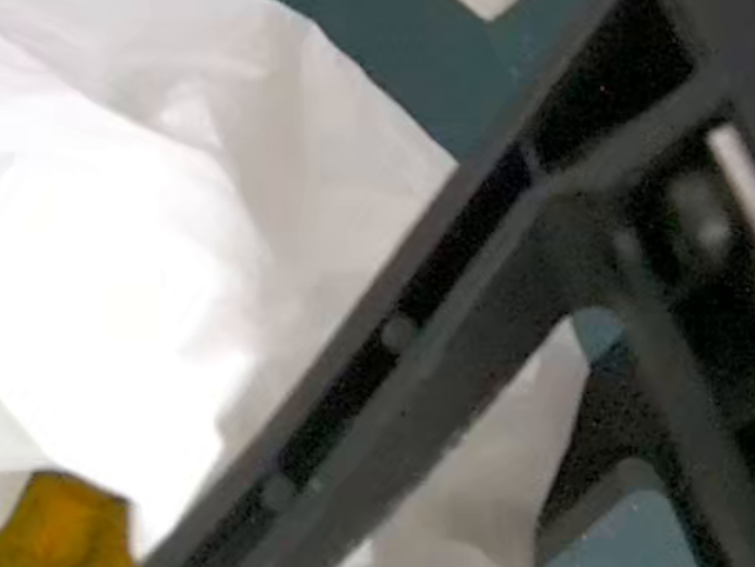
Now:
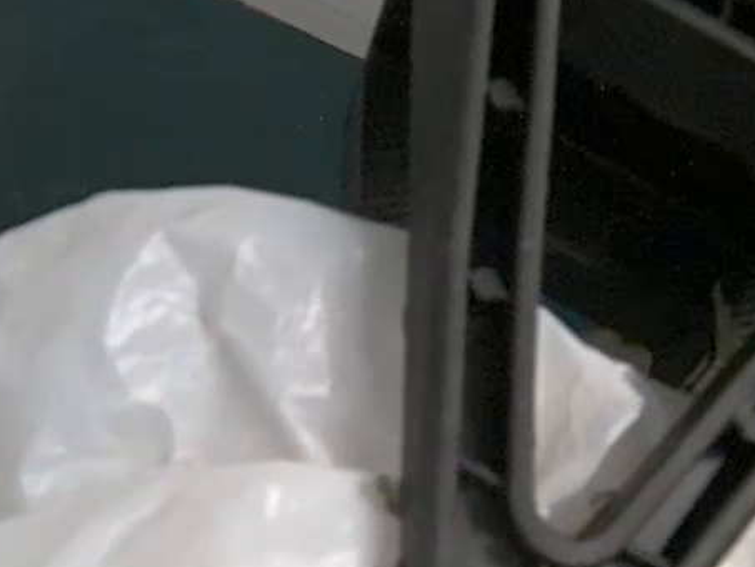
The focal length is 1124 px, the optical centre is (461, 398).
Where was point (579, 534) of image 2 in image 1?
moved
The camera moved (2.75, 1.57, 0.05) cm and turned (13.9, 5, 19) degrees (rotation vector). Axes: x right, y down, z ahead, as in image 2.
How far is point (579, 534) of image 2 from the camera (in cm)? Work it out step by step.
Match in image 1: it moved, so can't triangulate
Depth by eye ≈ 9.8 cm
